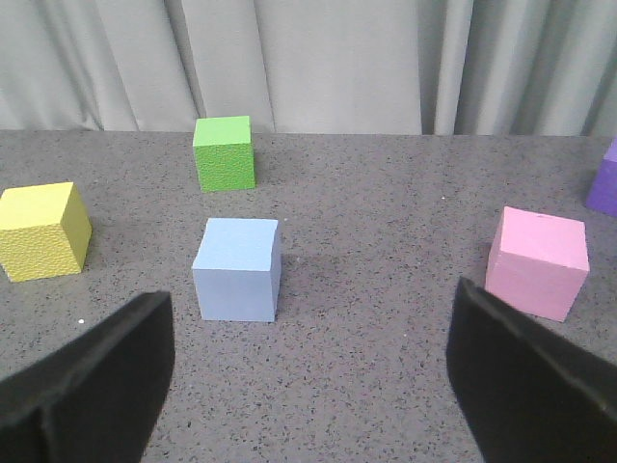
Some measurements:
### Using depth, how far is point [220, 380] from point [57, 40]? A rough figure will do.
roughly 48 centimeters

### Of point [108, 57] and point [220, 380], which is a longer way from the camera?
point [108, 57]

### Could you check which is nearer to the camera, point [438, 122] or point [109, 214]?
point [109, 214]

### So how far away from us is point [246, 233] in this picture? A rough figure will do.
roughly 38 centimeters

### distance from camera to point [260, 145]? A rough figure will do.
roughly 62 centimeters

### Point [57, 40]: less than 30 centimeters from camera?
no

